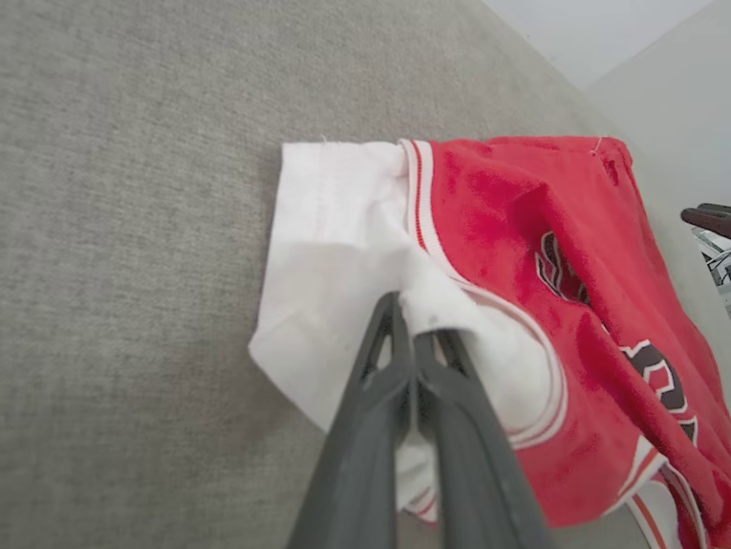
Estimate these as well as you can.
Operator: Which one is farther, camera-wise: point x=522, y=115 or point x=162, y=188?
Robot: point x=522, y=115
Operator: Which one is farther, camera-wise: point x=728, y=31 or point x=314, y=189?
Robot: point x=728, y=31
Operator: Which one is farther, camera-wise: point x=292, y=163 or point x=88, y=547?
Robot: point x=292, y=163
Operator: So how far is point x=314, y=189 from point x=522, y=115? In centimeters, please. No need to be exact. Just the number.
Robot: 18
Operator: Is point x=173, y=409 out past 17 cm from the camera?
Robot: No.
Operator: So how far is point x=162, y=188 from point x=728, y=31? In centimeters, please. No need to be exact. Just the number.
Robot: 94
